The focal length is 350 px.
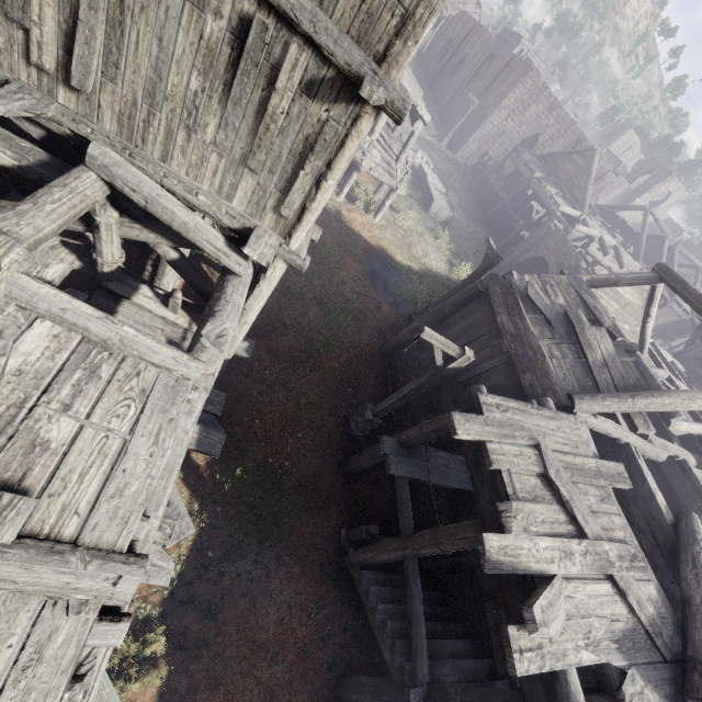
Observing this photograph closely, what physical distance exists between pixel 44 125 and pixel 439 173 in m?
31.4

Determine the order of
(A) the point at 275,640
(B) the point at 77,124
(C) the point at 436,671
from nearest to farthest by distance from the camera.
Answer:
(B) the point at 77,124 → (C) the point at 436,671 → (A) the point at 275,640

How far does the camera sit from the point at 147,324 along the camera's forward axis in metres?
7.18

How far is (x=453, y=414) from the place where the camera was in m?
6.32

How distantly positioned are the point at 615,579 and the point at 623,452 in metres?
4.36

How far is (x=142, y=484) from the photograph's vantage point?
3.61m

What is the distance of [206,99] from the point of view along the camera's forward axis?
4.65 meters

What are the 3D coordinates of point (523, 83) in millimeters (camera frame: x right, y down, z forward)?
(15750, -24350, 32000)

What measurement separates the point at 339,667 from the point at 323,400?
21.1ft

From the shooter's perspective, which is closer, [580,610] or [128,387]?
[128,387]

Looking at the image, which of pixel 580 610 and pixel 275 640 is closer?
pixel 580 610

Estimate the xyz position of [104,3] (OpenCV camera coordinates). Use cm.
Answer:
(-280, -395, 400)

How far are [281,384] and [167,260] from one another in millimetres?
4984

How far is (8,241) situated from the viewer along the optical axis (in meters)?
3.49

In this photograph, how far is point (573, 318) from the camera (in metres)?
9.45

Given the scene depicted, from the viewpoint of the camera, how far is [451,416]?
6.30 m

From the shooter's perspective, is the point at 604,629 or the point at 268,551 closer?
the point at 604,629

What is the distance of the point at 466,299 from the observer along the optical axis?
455 inches

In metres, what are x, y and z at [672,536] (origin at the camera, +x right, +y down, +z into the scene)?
(6.86, 3.96, 7.48)

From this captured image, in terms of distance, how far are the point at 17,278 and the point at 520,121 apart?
141ft

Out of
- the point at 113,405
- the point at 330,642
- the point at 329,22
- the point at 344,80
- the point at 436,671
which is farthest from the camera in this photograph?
the point at 330,642

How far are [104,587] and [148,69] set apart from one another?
5.78 m

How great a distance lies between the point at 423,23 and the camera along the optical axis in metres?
4.02
